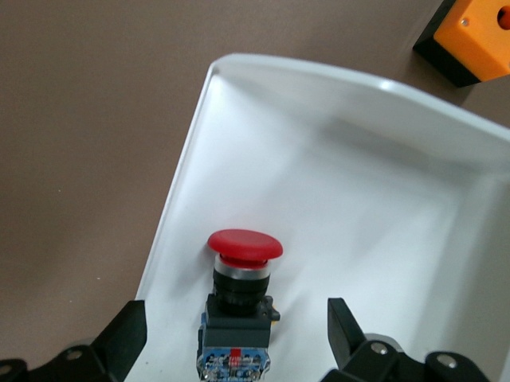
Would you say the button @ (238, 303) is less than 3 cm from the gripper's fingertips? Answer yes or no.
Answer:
Yes
